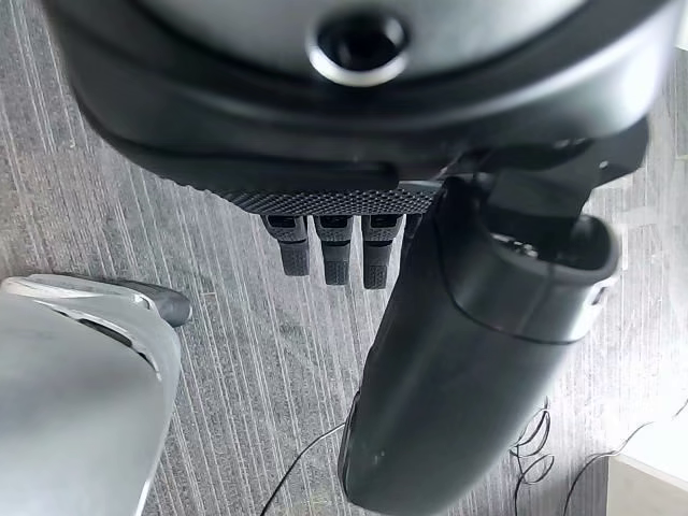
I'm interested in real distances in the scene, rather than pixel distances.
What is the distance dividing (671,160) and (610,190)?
488mm

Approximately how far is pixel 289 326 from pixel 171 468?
0.305 metres

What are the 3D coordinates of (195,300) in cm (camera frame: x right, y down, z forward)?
(-27.6, 4.8, 54.7)

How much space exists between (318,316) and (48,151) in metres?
0.490

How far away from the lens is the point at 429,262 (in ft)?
0.197

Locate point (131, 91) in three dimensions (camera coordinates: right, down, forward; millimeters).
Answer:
(-33, -26, 47)

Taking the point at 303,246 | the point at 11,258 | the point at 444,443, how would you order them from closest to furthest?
the point at 444,443 < the point at 303,246 < the point at 11,258

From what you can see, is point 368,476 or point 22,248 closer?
point 368,476

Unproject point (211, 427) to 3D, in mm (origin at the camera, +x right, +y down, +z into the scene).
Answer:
(-261, 275, 574)

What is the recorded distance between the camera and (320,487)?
68.2cm

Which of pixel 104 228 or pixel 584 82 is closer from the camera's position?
pixel 584 82

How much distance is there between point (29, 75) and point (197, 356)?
0.477 m

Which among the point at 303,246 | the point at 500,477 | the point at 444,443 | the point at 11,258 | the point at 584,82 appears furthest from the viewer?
the point at 500,477

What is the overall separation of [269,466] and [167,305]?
1.203ft

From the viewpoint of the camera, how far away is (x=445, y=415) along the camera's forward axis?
65 millimetres

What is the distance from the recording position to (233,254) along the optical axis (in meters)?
0.565

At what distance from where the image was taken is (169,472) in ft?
1.813

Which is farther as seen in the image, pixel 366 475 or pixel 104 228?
pixel 104 228

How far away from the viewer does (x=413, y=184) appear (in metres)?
0.062

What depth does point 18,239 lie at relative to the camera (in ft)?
1.508

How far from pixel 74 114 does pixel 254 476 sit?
68.0 centimetres

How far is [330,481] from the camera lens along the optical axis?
69.2 cm

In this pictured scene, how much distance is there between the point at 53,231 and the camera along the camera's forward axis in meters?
0.476
